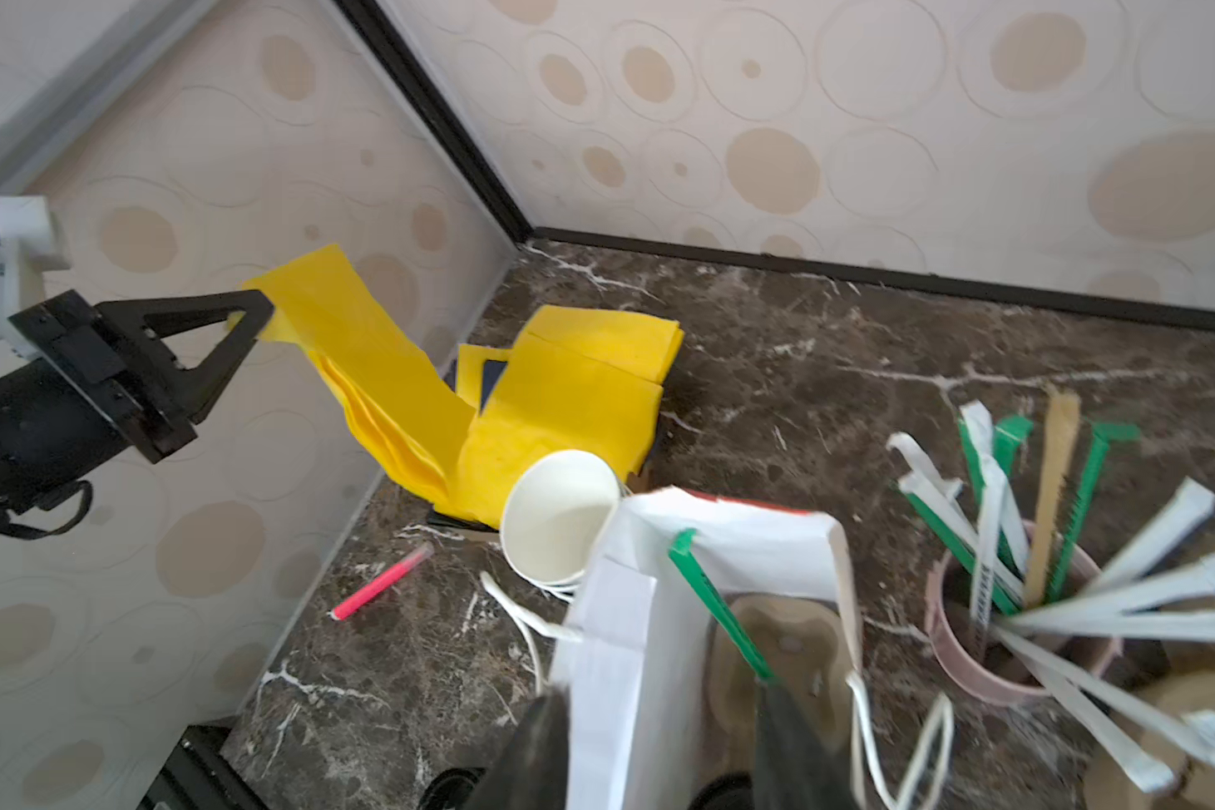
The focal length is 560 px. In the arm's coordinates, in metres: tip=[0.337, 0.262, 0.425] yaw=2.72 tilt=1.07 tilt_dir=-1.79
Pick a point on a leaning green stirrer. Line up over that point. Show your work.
Leaning green stirrer: pixel (714, 595)
Spot straight below the gripper: (847, 774)
Error right in the image ≈ -0.056 m
Error up in the image ≈ 0.088 m
Image right, in the arm's axes = (cos(yaw), sin(yaw)) = (cos(2.72), sin(2.72)) = (-0.912, 0.409)
Image up, in the arm's axes = (-sin(yaw), cos(yaw)) = (-0.409, -0.912)
Move = error right × image right + error up × image up = -0.056 × (-0.912, 0.409) + 0.088 × (-0.409, -0.912) = (0.015, -0.103) m
Goal = tip + move = (0.337, 0.262) + (0.015, -0.103) = (0.352, 0.159) m
Length of the move = √(0.015² + (-0.103)²) = 0.104 m
Already lined up (within 0.02 m)? 0.104 ≥ 0.02, so no
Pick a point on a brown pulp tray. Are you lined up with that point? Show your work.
Brown pulp tray: pixel (782, 649)
Spot straight below the gripper: (847, 774)
Error right in the image ≈ -0.035 m
Error up in the image ≈ 0.080 m
Image right, in the arm's axes = (cos(yaw), sin(yaw)) = (cos(2.72), sin(2.72)) = (-0.912, 0.409)
Image up, in the arm's axes = (-sin(yaw), cos(yaw)) = (-0.409, -0.912)
Move = error right × image right + error up × image up = -0.035 × (-0.912, 0.409) + 0.080 × (-0.409, -0.912) = (-0.001, -0.087) m
Goal = tip + move = (0.337, 0.262) + (-0.001, -0.087) = (0.336, 0.175) m
Length of the move = √((-0.001)² + (-0.087)²) = 0.087 m
Lined up (within 0.02 m)? 0.087 ≥ 0.02, so no
